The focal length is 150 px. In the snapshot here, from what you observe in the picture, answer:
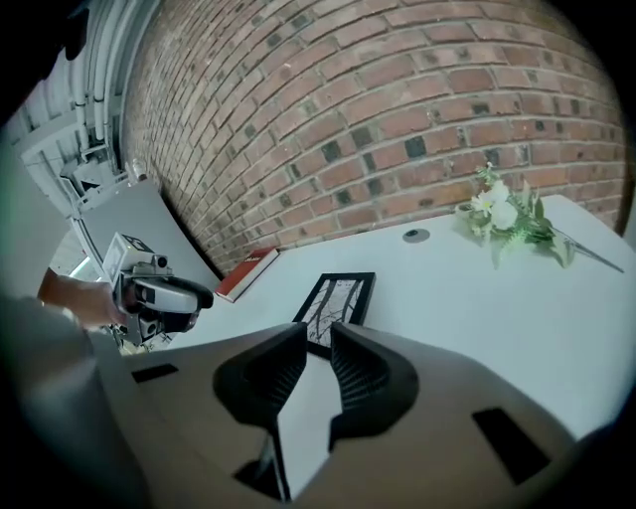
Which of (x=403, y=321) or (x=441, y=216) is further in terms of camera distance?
(x=441, y=216)

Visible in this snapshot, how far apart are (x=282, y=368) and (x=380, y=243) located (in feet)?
1.06

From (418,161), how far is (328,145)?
0.21 metres

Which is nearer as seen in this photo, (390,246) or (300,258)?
(390,246)

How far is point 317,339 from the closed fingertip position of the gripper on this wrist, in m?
0.11

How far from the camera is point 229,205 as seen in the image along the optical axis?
0.56m

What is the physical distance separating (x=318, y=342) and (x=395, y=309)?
115mm

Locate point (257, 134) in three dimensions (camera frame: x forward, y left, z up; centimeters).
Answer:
(34.7, 17.4, 33.4)

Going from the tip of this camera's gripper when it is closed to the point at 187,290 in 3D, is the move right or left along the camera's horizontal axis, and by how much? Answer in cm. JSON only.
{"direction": "left", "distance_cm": 15.6}

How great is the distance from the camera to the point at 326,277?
0.986 feet

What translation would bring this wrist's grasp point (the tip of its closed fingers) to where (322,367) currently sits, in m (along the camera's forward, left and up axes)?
(0.059, -0.011, -0.094)

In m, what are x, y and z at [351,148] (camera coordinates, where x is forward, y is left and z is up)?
(0.303, -0.074, 0.239)

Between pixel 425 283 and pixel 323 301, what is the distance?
6.54 inches

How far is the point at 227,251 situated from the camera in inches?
30.67

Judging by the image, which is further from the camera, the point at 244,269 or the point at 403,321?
the point at 244,269

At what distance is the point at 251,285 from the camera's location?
18.04 inches

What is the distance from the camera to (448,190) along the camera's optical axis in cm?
26.7

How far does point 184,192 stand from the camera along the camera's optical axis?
0.63 metres

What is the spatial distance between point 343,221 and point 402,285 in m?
0.26

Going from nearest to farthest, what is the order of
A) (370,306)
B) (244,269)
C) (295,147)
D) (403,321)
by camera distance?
(403,321)
(370,306)
(295,147)
(244,269)

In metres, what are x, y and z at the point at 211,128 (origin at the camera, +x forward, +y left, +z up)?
(0.367, 0.375, 0.430)

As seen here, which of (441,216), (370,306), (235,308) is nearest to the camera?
(370,306)

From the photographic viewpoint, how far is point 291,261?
1.545 ft

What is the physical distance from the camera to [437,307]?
0.517ft

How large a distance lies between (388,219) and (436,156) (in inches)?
7.41

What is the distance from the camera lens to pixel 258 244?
628 millimetres

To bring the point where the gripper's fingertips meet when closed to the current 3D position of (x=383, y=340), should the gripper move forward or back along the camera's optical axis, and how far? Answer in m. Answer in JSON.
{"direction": "back", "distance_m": 0.031}
